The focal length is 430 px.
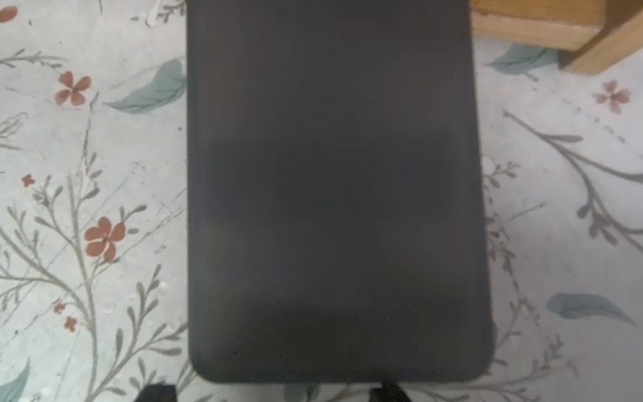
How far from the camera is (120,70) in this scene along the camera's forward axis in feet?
0.459

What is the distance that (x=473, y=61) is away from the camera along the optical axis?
0.362ft

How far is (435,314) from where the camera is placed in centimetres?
10.6

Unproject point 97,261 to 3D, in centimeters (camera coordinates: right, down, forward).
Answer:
(-7.1, 1.8, 12.9)

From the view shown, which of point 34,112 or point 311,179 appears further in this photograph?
point 34,112

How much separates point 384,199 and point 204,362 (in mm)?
55

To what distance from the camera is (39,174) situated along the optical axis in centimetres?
13.2

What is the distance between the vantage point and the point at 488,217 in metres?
0.142

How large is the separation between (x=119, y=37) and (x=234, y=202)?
3.33 inches

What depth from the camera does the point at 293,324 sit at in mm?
102

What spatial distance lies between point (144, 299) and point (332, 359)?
0.063 metres

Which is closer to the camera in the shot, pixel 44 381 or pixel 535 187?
pixel 44 381

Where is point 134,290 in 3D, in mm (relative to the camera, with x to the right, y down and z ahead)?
(-59, 26, 129)

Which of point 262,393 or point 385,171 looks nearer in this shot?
point 385,171

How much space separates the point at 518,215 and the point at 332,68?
7.7 cm

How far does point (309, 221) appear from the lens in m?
0.104

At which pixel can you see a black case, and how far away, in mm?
(331, 126), 106 mm

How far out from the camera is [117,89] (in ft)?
0.455
